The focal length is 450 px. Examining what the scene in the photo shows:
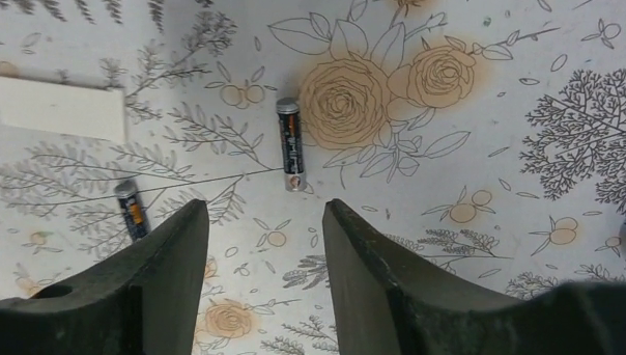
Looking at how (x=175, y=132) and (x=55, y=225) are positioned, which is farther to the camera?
(x=55, y=225)

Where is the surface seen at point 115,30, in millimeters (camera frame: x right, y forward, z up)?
(-84, 180, 62)

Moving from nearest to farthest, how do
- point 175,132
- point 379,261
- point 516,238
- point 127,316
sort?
point 127,316 → point 379,261 → point 175,132 → point 516,238

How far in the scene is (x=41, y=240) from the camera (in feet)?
0.76

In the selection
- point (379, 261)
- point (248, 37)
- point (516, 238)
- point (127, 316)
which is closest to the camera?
point (127, 316)

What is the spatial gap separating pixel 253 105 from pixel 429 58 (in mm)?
75

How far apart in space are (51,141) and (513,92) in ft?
0.69

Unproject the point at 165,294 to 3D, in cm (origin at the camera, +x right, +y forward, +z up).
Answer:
(-3.0, 8.9, -2.3)

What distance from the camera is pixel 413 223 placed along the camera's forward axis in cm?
22.1

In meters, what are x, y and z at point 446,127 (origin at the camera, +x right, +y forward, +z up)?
(0.056, 0.197, 0.022)

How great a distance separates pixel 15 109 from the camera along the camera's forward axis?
19.3 cm

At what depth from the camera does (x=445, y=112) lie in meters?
0.19

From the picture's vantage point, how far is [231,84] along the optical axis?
0.624 feet

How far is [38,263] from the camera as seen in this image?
24.1cm

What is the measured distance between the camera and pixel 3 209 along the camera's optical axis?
0.22 meters

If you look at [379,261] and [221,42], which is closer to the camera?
[379,261]

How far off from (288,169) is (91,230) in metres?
0.12

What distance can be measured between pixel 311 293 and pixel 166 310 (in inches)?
6.27

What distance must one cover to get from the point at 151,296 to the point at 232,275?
0.16m

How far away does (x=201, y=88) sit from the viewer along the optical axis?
19.1cm

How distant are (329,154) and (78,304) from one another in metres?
0.15

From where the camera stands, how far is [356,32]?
179 millimetres

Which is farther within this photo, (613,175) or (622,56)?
(613,175)
